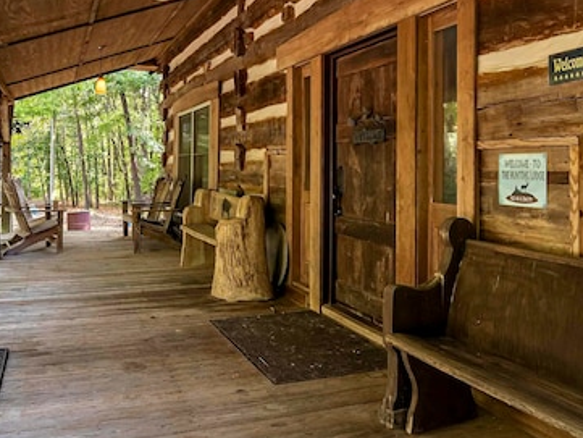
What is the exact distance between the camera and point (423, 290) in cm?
246

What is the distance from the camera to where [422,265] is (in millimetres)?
3128

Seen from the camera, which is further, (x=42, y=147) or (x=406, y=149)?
(x=42, y=147)

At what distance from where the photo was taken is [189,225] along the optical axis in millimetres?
5910

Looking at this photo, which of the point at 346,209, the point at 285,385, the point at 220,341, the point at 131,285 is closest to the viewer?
the point at 285,385

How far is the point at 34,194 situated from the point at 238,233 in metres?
16.5

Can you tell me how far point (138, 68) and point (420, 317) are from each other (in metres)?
8.62

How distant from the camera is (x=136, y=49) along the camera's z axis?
7930 mm

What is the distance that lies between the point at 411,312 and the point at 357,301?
1427 millimetres

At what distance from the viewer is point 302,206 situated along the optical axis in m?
4.46

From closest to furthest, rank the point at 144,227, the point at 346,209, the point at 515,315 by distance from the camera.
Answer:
the point at 515,315 < the point at 346,209 < the point at 144,227

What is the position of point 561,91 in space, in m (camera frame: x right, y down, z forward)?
(1.04, -0.50, 2.29)

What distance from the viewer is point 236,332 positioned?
3500 mm

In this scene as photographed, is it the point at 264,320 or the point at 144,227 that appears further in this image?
the point at 144,227

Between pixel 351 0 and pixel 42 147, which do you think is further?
pixel 42 147

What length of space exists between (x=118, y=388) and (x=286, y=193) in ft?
8.13

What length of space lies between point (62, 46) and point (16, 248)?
8.69 feet

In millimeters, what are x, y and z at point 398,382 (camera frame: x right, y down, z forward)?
(443, 706, 2340)

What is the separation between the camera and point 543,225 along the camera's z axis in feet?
7.78

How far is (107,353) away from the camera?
3001mm

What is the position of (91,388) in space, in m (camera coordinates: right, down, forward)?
(-1.02, 0.87, 2.50)

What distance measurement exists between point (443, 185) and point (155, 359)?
1.89m

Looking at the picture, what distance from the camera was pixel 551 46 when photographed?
2.32 m
